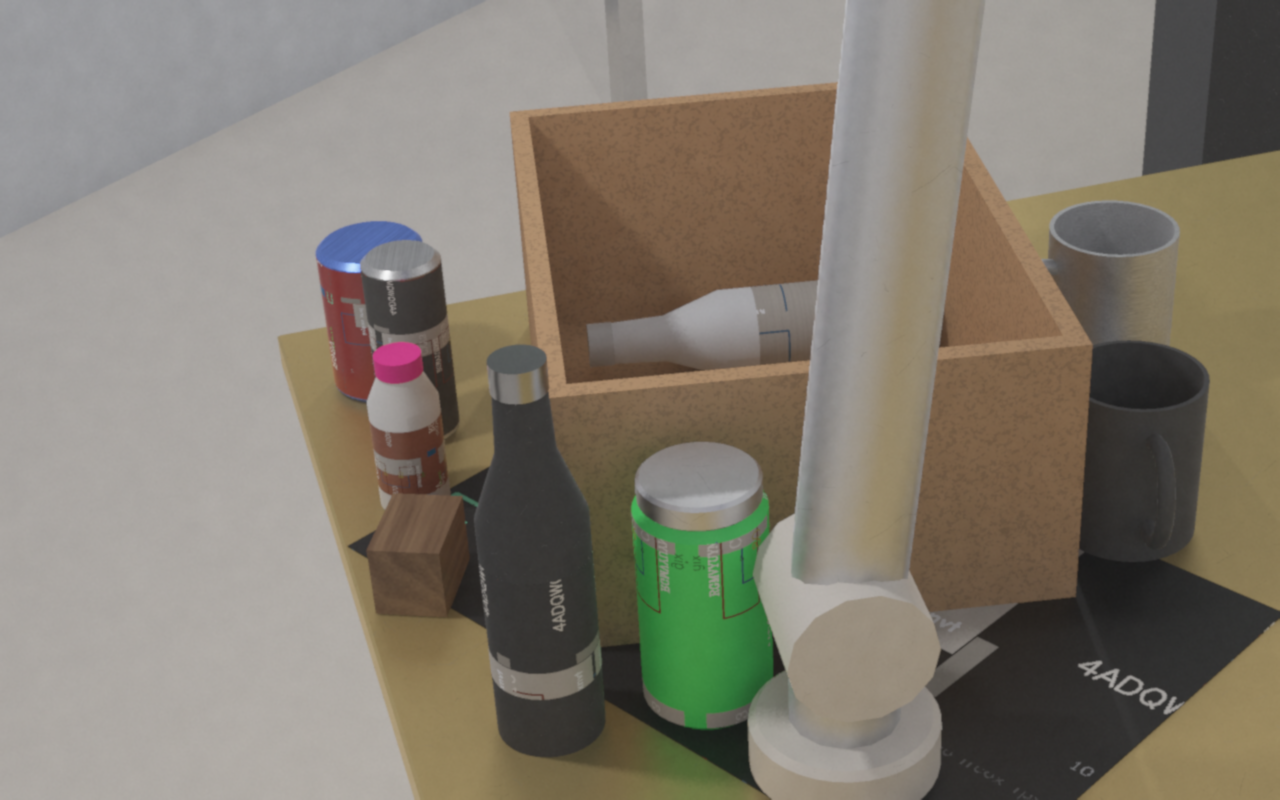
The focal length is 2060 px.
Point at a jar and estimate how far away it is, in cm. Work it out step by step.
Position in the image: (701, 583)
Opposite edges: (697, 442), (706, 728)
Size in pixels = √((706 - 697)² + (728 - 442)²) = 286 px
Actual size ≈ 15.6 cm
Depth = focal length × actual size / size in pixels = 2060 × 15.6 / 286 = 112.4 cm
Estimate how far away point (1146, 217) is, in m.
1.398
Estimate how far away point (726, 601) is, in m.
1.075
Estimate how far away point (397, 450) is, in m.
1.293
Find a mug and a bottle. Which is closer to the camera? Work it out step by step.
Mug: at (1142, 450), depth ≈ 119.5 cm
Bottle: at (537, 571), depth ≈ 105.0 cm
Compare the depths: 105.0 < 119.5
Closer to the camera: bottle
